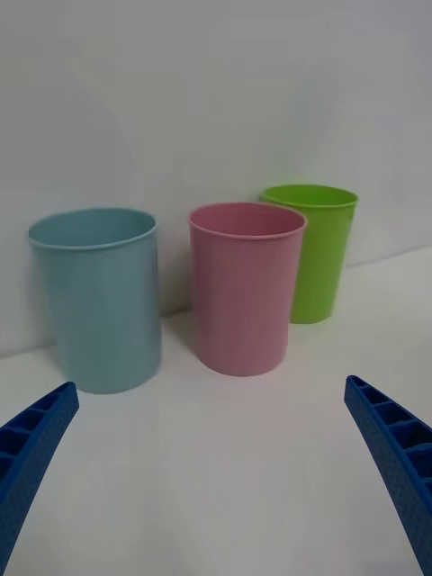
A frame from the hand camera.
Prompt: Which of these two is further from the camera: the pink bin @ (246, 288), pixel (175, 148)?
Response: pixel (175, 148)

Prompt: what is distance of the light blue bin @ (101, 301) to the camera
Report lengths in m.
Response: 0.427

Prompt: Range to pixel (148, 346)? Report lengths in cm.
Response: 50.0

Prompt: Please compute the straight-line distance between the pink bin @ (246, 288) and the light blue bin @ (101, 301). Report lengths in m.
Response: 0.180

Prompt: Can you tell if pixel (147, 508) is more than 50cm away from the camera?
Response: nope

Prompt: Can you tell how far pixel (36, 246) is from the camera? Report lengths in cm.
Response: 39.9

